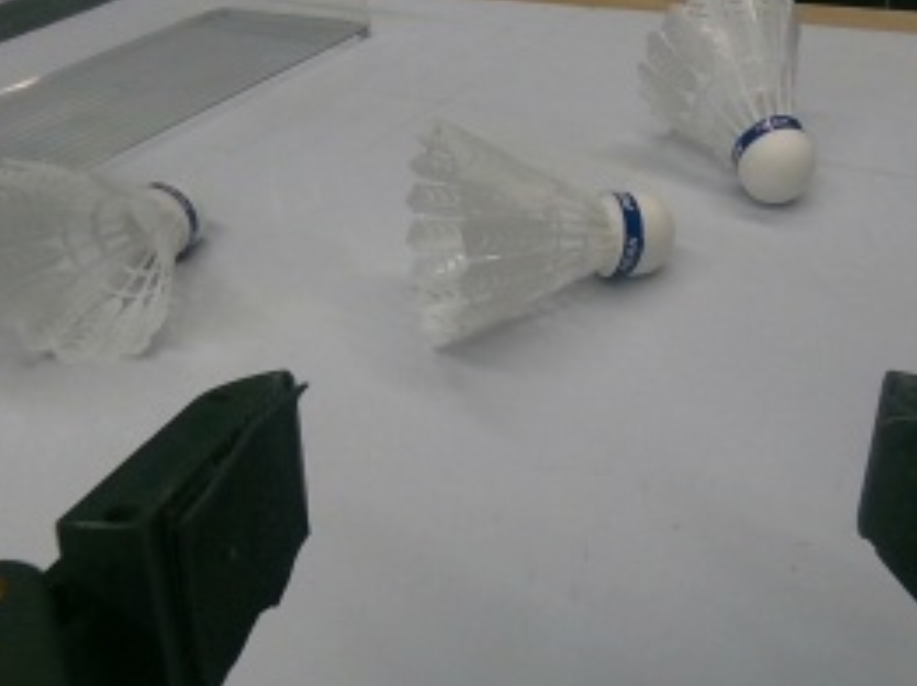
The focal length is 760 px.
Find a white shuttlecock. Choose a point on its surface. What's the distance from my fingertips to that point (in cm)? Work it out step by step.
Where the fingertips would meet: pixel (583, 439), depth ≈ 11.2 cm
White shuttlecock: pixel (75, 239), depth ≈ 23.8 cm
Forward = object depth − fingertip depth = 23.8 − 11.2 = 12.6 cm
Right of the fingertips ≈ -15.0 cm
Down from the fingertips ≈ -5.5 cm
Distance = √(forward² + right² + down²) = √(12.6² + (-15.0)² + (-5.5)²) = 20.3 cm
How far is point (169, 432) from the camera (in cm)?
7.8
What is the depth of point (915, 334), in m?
0.212
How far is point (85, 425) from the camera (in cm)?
21.7
